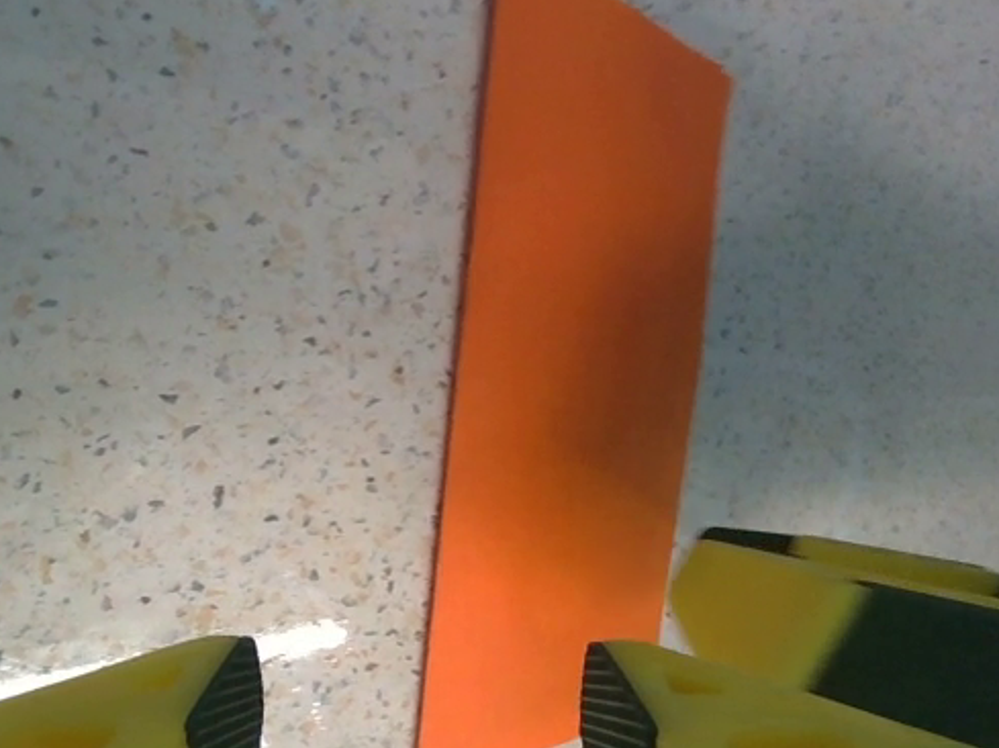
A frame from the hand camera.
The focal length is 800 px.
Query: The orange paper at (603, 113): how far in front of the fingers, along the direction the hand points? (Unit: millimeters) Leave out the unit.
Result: 148
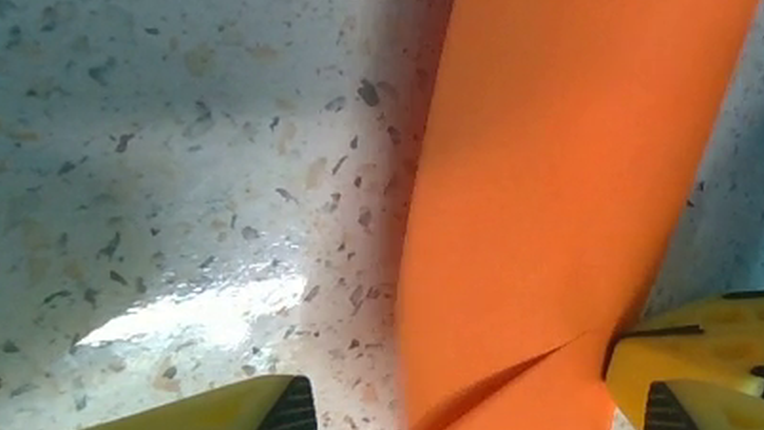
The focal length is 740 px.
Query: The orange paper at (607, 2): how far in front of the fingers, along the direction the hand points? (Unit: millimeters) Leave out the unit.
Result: 69
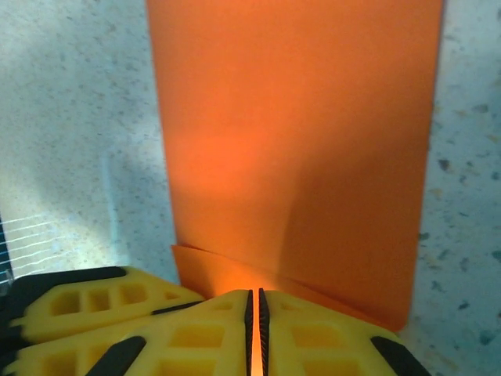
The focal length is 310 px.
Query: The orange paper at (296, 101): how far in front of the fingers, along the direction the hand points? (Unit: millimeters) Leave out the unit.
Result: 17
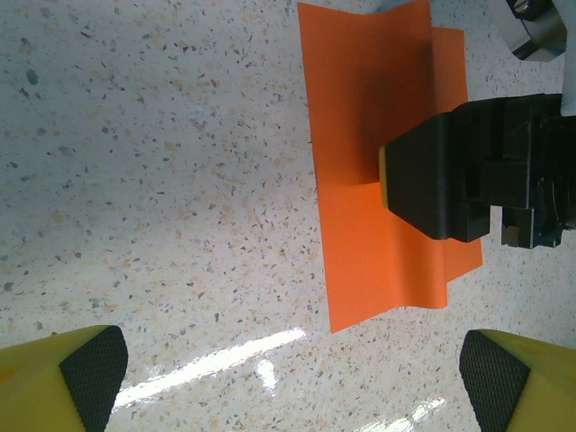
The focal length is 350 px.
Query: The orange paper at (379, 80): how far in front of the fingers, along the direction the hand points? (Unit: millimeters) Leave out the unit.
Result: 172
